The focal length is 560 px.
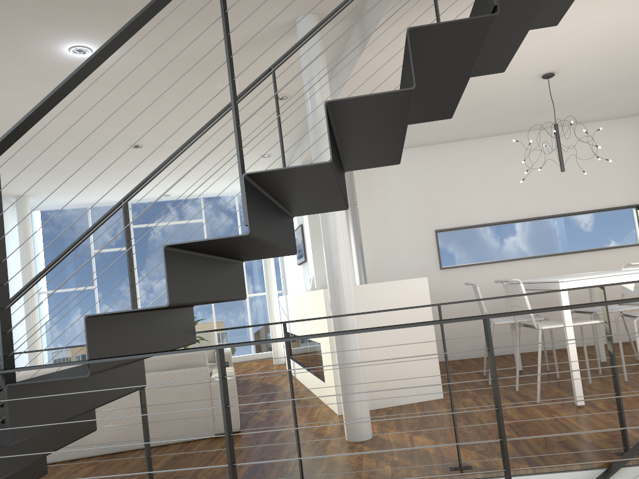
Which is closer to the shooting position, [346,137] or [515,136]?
[346,137]

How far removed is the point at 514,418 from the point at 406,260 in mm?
2746

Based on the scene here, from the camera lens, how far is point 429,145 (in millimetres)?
5768

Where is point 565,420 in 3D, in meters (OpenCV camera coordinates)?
(1.30, 0.95, 2.92)

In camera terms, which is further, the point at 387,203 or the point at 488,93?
the point at 387,203

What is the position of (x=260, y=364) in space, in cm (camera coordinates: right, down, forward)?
(-77, 163, 725)

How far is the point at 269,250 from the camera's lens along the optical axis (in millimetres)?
2059

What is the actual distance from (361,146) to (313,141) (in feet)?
3.84

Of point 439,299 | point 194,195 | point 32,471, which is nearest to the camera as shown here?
point 32,471

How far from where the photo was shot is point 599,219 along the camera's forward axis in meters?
5.62

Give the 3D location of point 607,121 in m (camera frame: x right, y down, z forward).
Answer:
(2.88, -1.18, 5.61)

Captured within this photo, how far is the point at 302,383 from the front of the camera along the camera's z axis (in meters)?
5.19

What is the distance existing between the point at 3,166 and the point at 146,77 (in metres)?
2.52

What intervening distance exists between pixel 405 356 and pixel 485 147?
110 inches

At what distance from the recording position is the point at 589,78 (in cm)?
429

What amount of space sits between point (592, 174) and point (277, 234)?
184 inches

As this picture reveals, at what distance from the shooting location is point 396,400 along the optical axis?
3.76m

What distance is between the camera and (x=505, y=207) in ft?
18.5

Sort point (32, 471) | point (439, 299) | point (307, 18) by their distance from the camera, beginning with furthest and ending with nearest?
point (439, 299), point (307, 18), point (32, 471)

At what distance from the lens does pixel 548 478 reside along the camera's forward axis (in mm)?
2241

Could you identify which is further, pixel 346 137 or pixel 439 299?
pixel 439 299

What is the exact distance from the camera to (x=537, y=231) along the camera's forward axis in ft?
18.6

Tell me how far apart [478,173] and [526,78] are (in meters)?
1.66
